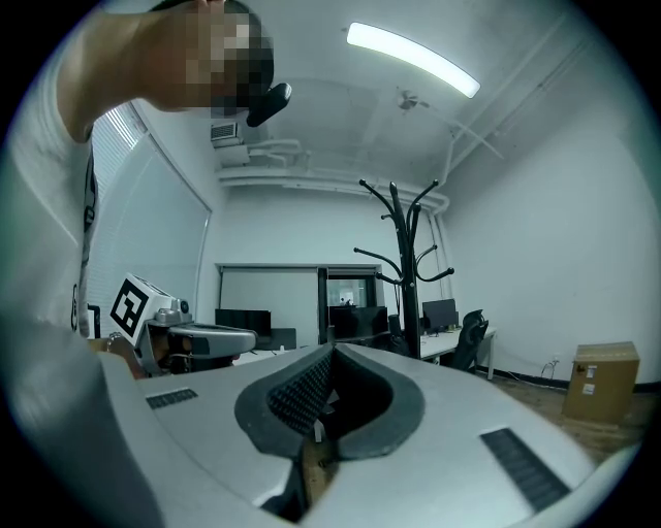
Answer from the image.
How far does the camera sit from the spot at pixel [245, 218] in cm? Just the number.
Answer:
198
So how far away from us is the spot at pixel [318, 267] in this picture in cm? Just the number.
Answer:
210
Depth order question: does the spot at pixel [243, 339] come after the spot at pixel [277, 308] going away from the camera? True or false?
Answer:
False
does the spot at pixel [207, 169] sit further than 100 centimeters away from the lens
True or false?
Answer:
True
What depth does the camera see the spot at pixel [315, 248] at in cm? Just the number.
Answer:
204
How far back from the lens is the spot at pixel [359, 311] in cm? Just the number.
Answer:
176
